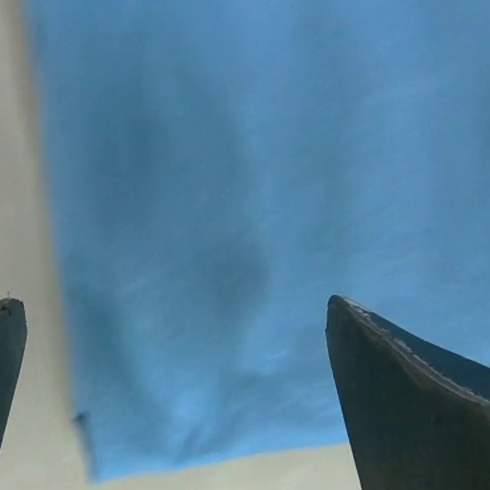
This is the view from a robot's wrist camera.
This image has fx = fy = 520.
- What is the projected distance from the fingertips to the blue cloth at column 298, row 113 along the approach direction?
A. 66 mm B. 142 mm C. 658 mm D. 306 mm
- A
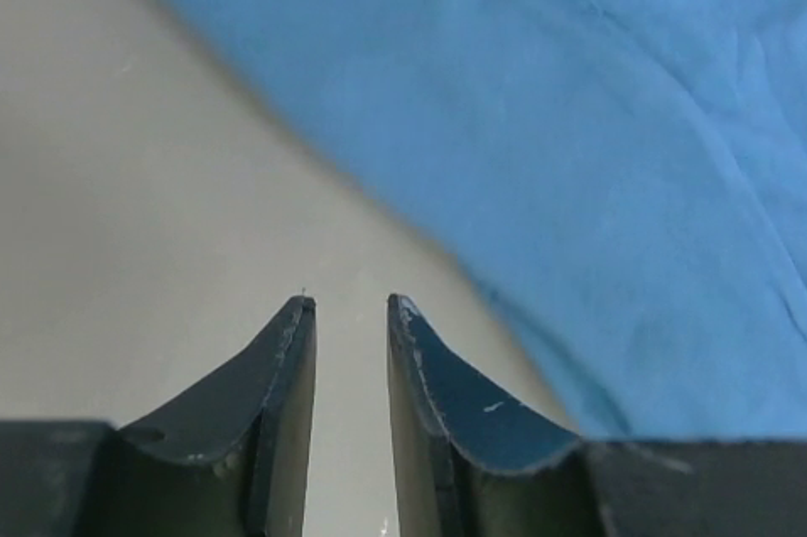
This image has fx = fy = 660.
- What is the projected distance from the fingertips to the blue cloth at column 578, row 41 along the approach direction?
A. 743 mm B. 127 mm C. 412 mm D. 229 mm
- B
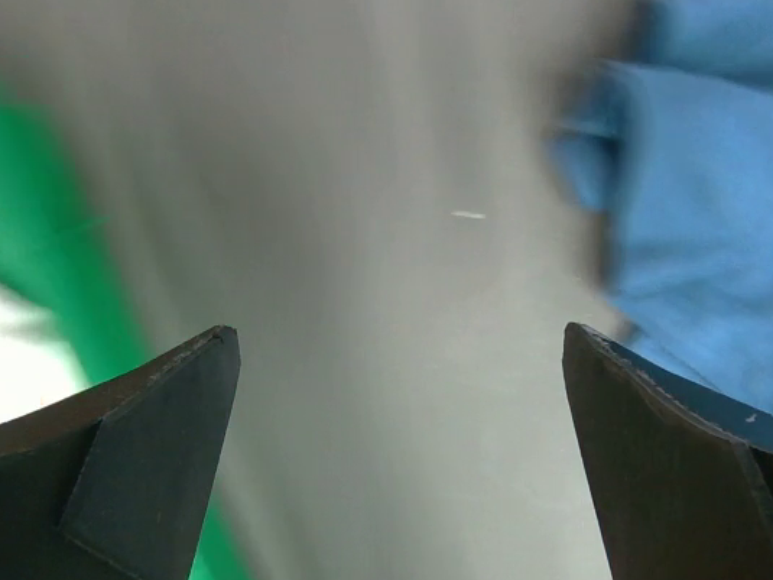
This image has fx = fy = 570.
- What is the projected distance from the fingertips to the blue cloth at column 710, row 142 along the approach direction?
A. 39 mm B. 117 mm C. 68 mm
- B
